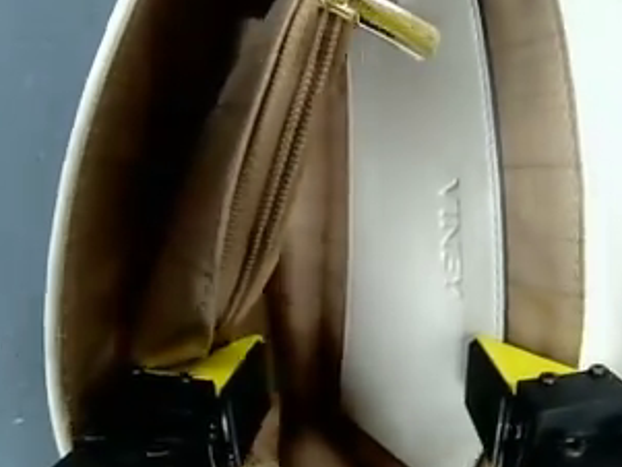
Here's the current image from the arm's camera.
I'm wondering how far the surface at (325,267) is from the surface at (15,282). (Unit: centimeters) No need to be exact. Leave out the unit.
15

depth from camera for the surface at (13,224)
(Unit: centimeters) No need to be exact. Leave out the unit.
17

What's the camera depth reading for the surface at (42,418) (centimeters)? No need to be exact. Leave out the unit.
18

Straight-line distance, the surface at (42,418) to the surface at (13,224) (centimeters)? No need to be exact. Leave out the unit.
10

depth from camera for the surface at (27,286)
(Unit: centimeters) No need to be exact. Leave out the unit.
17

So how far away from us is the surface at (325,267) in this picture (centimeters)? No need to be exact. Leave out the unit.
16

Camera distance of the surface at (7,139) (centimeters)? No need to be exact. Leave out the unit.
17

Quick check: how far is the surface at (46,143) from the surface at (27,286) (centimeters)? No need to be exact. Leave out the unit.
7

